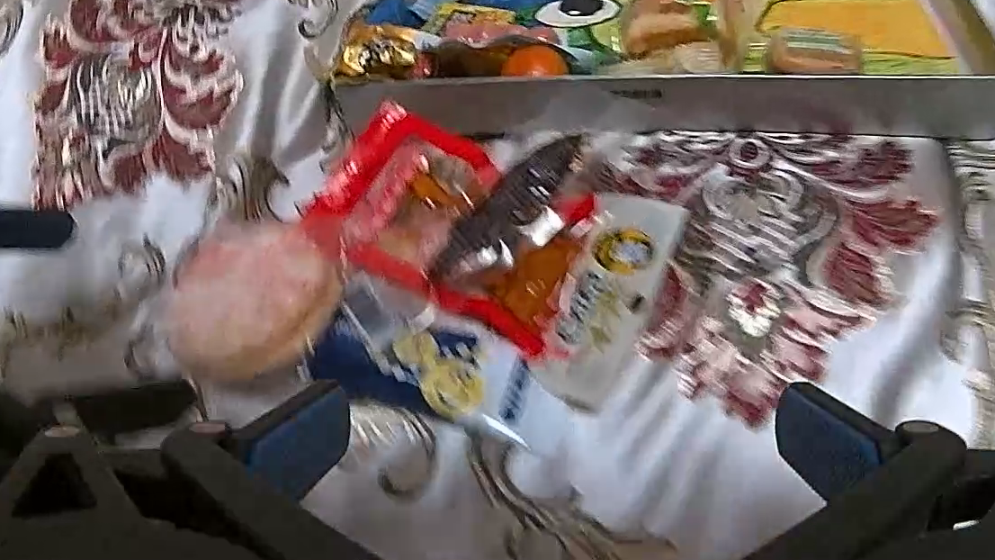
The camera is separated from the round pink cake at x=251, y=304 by 22.9 cm.
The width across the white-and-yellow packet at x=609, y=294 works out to 3.5 cm.
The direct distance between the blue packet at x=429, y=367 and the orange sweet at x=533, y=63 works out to 16.4 cm.
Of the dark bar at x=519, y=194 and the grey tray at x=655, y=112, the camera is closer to the dark bar.
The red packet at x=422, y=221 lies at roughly 27.9 cm from the camera.
